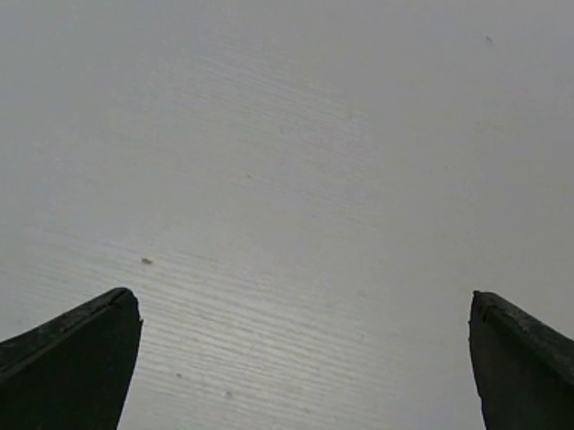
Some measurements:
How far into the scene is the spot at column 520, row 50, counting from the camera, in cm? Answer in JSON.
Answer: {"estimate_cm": 59.8}
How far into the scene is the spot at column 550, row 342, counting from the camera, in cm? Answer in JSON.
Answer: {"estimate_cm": 10.2}
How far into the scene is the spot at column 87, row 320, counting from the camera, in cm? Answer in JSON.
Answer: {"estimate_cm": 12.1}
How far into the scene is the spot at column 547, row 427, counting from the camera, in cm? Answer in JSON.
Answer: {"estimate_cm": 9.2}
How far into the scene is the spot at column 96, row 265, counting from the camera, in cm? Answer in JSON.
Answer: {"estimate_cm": 39.9}
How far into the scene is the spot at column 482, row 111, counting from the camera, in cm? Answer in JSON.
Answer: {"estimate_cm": 54.8}
